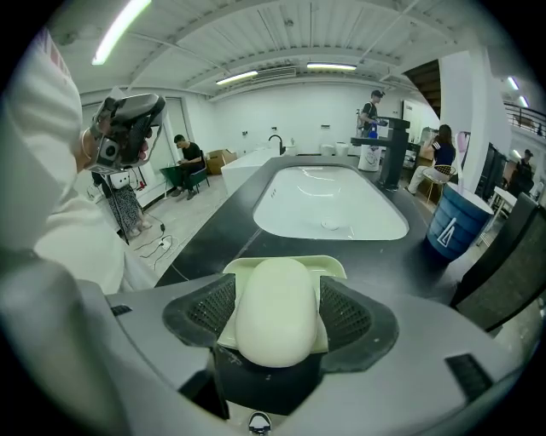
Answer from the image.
the soap dish at (328, 266) camera depth ... 13.5 centimeters
distance between the point at (386, 219) and the soap dish at (328, 266) ... 17.1 centimeters
excess range of the point at (174, 167) relative to the point at (386, 240) ... 242.7 centimeters
the point at (206, 196) vs the point at (335, 118) farther ... the point at (335, 118)
farther from viewpoint the point at (187, 256) vs the point at (386, 219) ... the point at (386, 219)
